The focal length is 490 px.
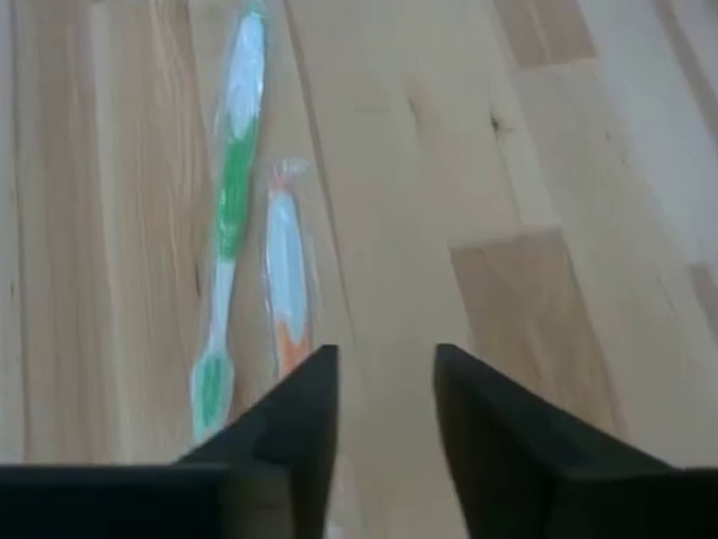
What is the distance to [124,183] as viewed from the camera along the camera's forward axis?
0.641 feet

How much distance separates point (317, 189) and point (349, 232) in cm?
2.3

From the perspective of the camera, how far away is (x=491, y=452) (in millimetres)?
75

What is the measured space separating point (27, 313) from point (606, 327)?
0.220 metres

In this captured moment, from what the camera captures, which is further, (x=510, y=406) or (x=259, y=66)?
(x=259, y=66)

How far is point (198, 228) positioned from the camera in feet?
0.626

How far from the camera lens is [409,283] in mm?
187

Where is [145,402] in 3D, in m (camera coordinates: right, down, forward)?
(-0.077, 0.048, 0.172)

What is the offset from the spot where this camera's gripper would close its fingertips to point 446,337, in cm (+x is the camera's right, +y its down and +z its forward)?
(2.5, 0.5, 7.2)

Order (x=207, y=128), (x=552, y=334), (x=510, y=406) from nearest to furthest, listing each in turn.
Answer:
(x=510, y=406)
(x=552, y=334)
(x=207, y=128)

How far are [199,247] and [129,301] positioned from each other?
33mm

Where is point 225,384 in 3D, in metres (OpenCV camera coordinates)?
(-0.049, 0.042, 0.175)

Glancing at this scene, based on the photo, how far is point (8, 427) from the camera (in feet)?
0.551

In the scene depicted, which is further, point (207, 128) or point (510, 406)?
point (207, 128)

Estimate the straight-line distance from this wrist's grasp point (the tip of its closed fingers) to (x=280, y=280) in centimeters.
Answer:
8.7

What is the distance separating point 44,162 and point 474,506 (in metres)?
0.207

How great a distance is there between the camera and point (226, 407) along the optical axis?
0.565 ft

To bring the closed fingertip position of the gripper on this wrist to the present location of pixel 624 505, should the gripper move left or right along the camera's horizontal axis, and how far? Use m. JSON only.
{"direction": "right", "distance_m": 0.017}

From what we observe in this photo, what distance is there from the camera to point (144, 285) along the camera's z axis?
18.4 centimetres

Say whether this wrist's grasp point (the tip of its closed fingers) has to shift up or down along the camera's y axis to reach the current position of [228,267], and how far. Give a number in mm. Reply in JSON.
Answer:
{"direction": "up", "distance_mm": 21}

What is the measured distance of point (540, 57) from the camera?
21.8 centimetres

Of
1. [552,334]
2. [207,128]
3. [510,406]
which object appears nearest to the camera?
[510,406]

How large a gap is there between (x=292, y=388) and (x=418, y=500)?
0.109 metres

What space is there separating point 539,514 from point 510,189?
15.7 centimetres

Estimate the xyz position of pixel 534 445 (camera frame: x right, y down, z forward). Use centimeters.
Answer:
(2.3, 2.3, 6.3)

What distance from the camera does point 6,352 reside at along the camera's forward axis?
6.90 inches

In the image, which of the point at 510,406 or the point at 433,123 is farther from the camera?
the point at 433,123
